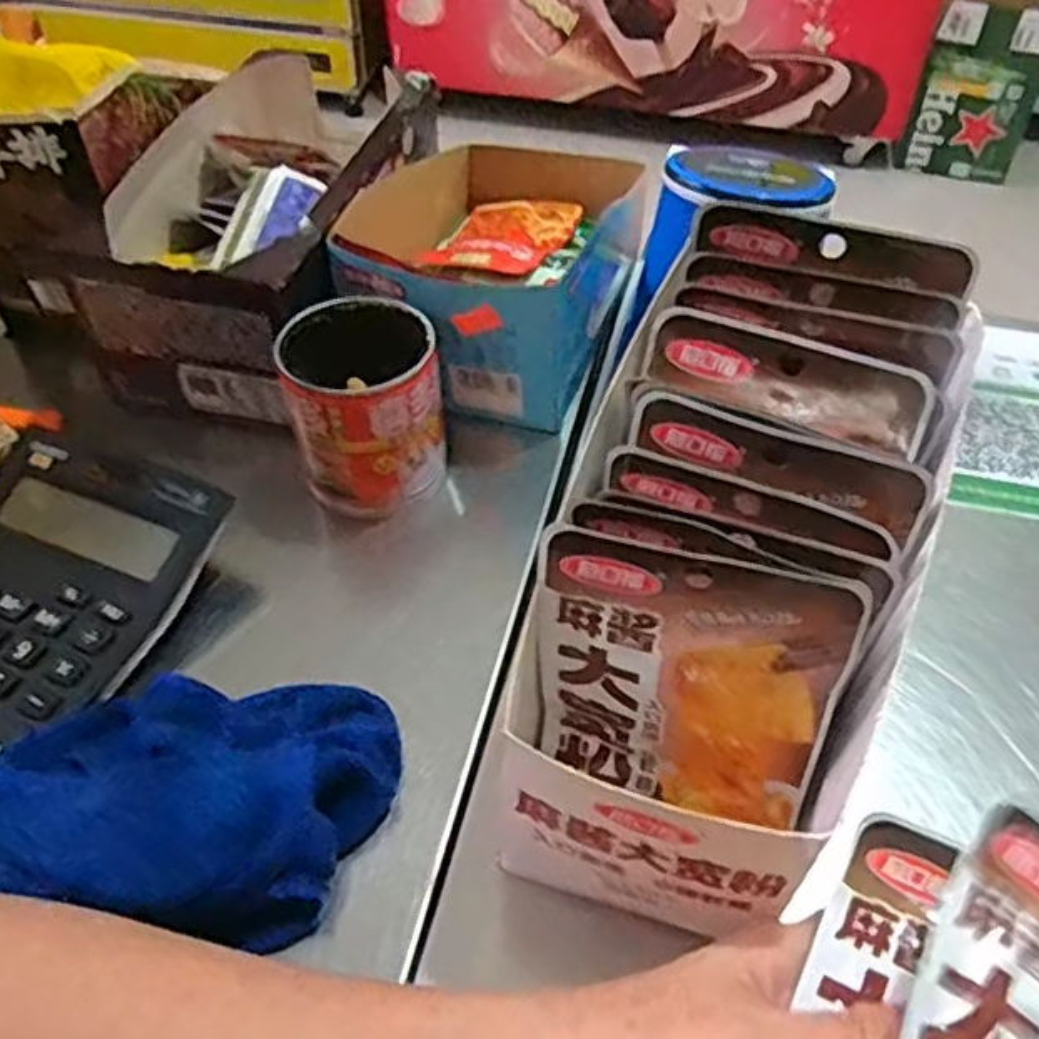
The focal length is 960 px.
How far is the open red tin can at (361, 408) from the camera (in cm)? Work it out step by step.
Edges: (359, 296), (359, 518)
Actual size ≈ 9.7 cm
Size in pixels = 518 - 296 = 222 px
Distance from the camera = focal length * actual size / size in pixels = 960 * 9.7 / 222 = 41.9 cm
